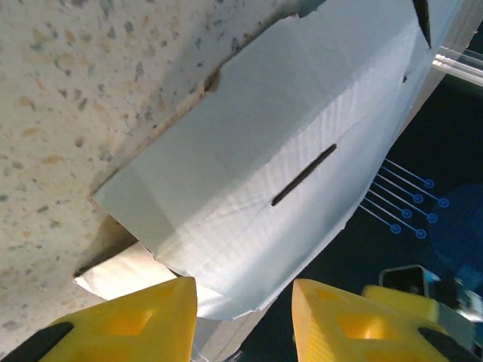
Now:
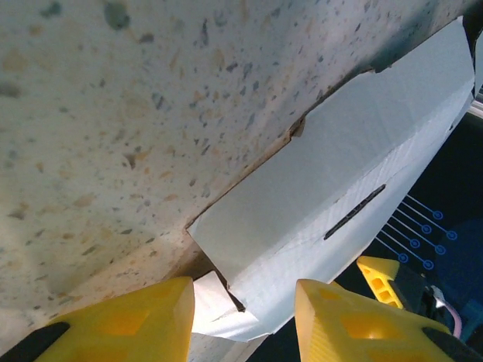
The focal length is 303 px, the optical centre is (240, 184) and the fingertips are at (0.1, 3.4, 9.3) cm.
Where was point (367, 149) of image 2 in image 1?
[299, 103]
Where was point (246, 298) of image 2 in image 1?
[187, 269]
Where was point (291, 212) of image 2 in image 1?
[216, 173]
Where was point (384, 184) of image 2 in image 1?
[334, 143]
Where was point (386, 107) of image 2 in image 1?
[314, 54]
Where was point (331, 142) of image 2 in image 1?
[255, 96]
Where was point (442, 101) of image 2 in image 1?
[381, 47]
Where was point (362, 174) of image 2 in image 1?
[295, 130]
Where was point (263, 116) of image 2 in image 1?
[156, 66]
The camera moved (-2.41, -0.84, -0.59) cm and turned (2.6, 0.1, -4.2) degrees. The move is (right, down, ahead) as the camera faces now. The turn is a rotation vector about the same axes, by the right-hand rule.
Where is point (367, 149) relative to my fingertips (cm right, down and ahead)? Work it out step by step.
Match in image 1: (299, 103)
Lens distortion: small
With the camera's turn undone = (299, 103) rotated by (-2.6, -0.1, 4.2) degrees = (303, 122)
Disparity in x = 303 − 367 = -64 px
Pixels from centre = 303 − 240 = 63 px
Depth = (focal length × move right − pixels from centre × move ahead) ÷ disparity = (303 × (-2.41) − 63 × (-0.59)) ÷ (-64) = (-730.23 − (-37.17)) ÷ (-64) = -693.06 ÷ (-64) = 10.8 cm
Right of the camera = (x − centre x) × depth ÷ focal length = (367 − 240) × 10.8 ÷ 303 = 4.5 cm
Down from the camera = (y − centre y) × depth ÷ focal length = (149 − 184) × 10.8 ÷ 303 = -1.2 cm
Offset = (right, down, depth) − fingertips = (4.5, -1.2, 10.8) − (0.1, 3.4, 9.3) = (4.4, -4.6, 1.5) cm
Would the fingertips close on that exact spot? no
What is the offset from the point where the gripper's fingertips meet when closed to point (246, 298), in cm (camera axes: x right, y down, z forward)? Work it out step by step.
Match in image 1: (187, 269)
Lens distortion: small
With the camera's turn undone = (187, 269) rotated by (-2.6, -0.1, 4.2) degrees = (179, 280)
Disparity in x = 179 − 246 = -67 px
Pixels from centre = 179 − 240 = -61 px
Depth = (focal length × move right − pixels from centre × move ahead) ÷ disparity = (303 × (-2.41) − (-61) × (-0.59)) ÷ (-67) = (-730.23 − 35.99) ÷ (-67) = -766.22 ÷ (-67) = 11.4 cm
Right of the camera = (x − centre x) × depth ÷ focal length = (246 − 240) × 11.4 ÷ 303 = 0.2 cm
Down from the camera = (y − centre y) × depth ÷ focal length = (298 − 184) × 11.4 ÷ 303 = 4.3 cm
Offset = (right, down, depth) − fingertips = (0.2, 4.3, 11.4) − (0.1, 3.4, 9.3) = (0.1, 0.9, 2.1) cm
Would the fingertips close on that exact spot? maybe
